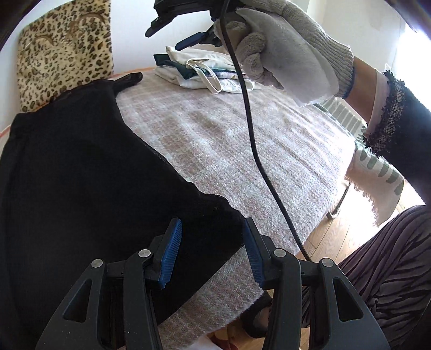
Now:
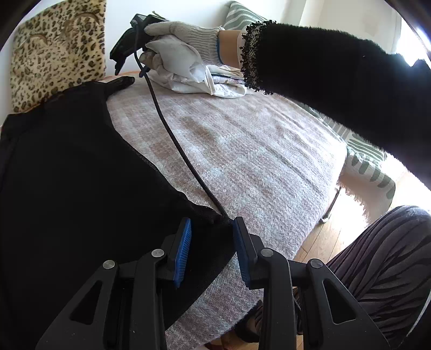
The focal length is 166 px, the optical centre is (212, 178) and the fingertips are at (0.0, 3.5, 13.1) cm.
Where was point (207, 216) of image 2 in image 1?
[215, 204]
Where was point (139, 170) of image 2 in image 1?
[150, 161]
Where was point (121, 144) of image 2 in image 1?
[130, 137]
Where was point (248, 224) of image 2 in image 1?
[255, 213]
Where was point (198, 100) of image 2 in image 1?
[207, 95]
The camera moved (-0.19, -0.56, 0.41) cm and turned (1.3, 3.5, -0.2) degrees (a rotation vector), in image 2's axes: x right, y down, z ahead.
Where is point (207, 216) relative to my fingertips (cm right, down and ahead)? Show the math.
Same point in image 1: (215, 204)
Lens distortion: small
Without the rotation = (215, 204) rotated by (-1.3, -3.5, 0.2) degrees = (205, 208)
Disparity in y = 208 - 216 = -8 px, too small to triangulate
Depth ≈ 12.9 cm
Right of the camera = (x - centre x) × depth / focal length = (207 - 212) × 12.9 / 166 = -0.4 cm
Down from the camera = (y - centre y) × depth / focal length = (216 - 178) × 12.9 / 166 = 3.0 cm
From the fingertips = (right, down, depth) - fingertips = (-0.4, 3.0, 12.9) - (0.0, 3.5, 13.1) = (-0.4, -0.5, -0.2) cm
Is that point where the fingertips would close? yes
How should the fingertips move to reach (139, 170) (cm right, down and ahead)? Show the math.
Same point in image 1: (150, 161)
Lens distortion: small
Without the rotation = (150, 161) rotated by (-1.3, -3.5, 0.2) degrees = (138, 164)
Disparity in y = 164 - 170 = -6 px, too small to triangulate
Depth ≈ 14.4 cm
Right of the camera ≈ -6.8 cm
Down from the camera ≈ -0.8 cm
From the fingertips = (right, down, depth) - fingertips = (-6.8, -0.8, 14.4) - (0.0, 3.5, 13.1) = (-6.8, -4.3, 1.3) cm
Is that point where the fingertips would close? no
